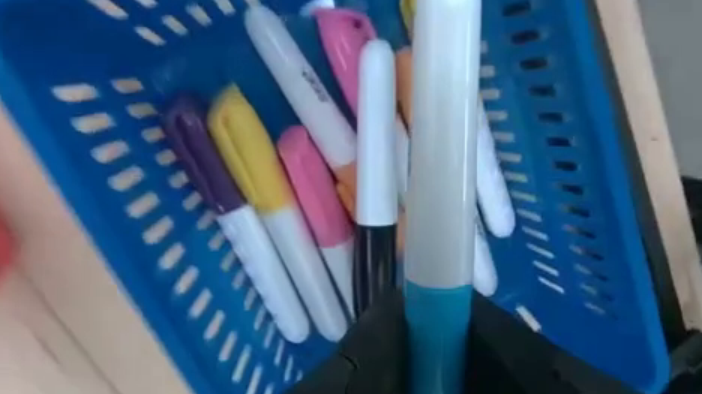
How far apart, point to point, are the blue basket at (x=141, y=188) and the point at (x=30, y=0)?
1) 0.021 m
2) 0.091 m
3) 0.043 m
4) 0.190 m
3

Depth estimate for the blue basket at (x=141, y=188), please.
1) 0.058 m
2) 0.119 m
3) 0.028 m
2

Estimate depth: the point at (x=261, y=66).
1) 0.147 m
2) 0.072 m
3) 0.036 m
1

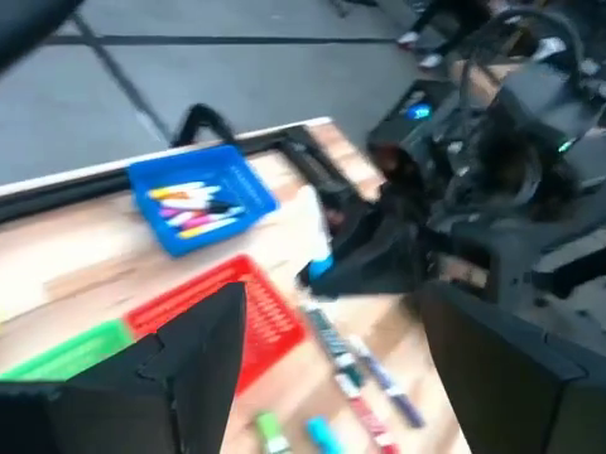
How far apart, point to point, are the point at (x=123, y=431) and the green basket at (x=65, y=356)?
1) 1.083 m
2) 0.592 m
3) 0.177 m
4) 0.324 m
4

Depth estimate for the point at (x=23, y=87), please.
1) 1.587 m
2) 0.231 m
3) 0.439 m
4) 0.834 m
1

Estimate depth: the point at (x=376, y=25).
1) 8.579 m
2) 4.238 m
2

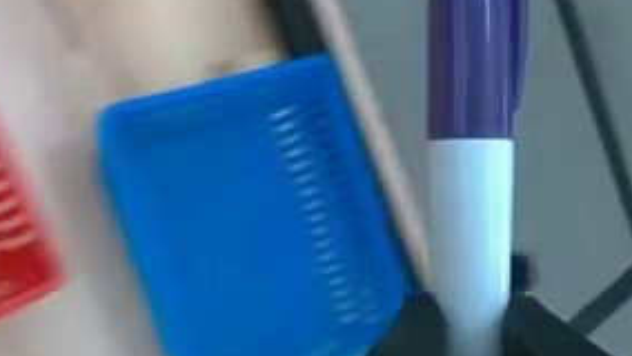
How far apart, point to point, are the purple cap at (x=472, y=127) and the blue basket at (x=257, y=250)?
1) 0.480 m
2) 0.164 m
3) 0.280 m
3

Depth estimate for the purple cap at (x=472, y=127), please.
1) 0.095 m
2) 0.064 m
1

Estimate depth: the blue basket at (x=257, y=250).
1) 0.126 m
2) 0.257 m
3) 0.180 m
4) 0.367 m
4

